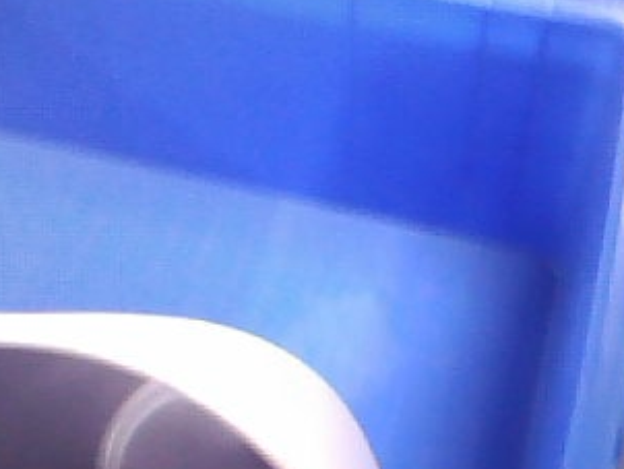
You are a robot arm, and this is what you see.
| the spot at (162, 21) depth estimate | 54cm. |
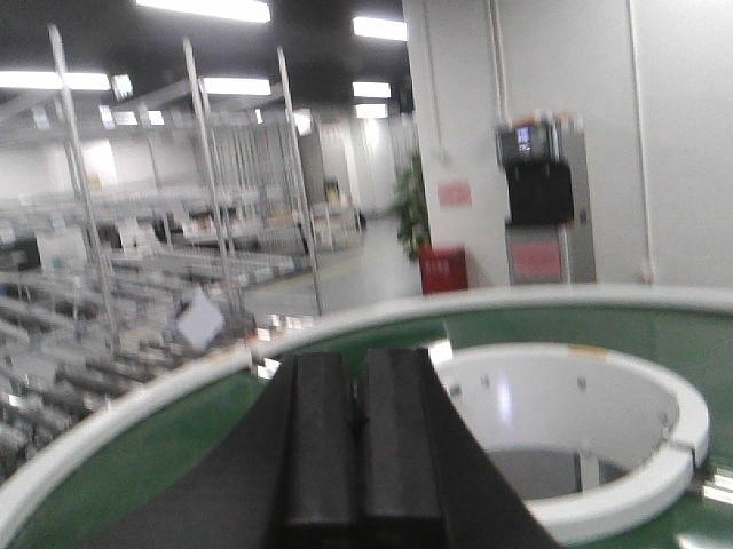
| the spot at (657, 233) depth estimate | 343cm. |
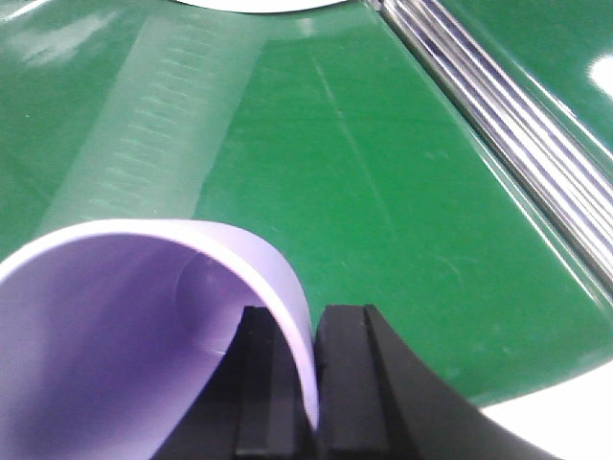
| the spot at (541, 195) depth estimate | 48cm. |
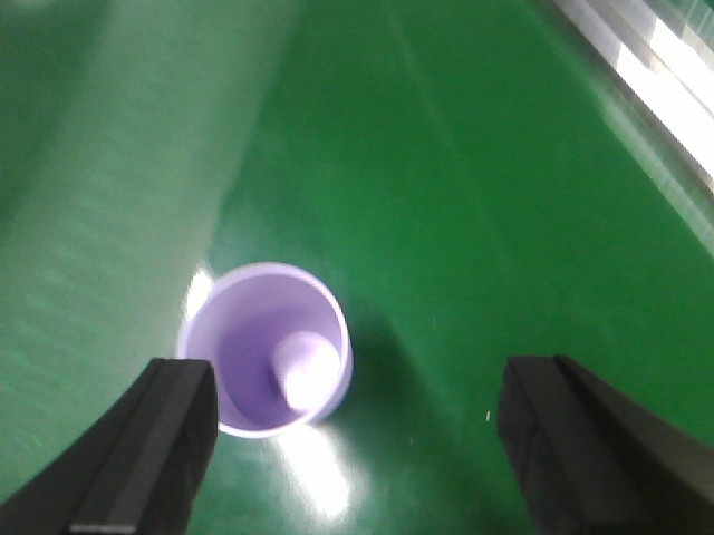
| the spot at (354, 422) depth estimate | 34cm. |
